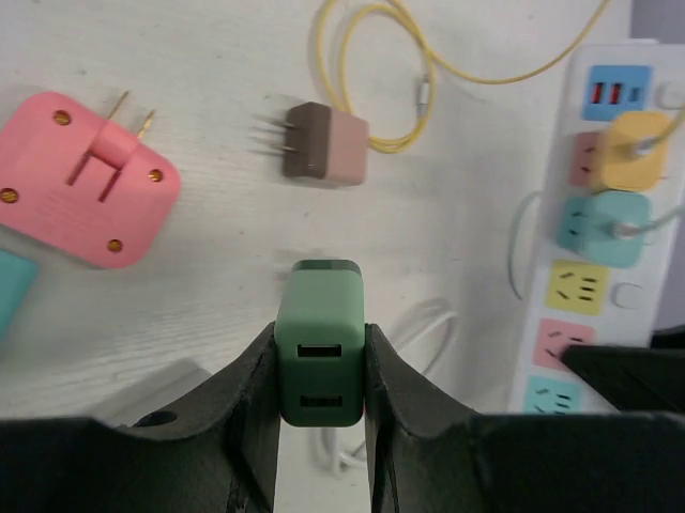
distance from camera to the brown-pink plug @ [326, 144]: 23.0 centimeters
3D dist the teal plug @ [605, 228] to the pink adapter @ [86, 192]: 26.0 centimeters
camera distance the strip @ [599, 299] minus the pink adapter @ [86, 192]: 10.2 centimeters
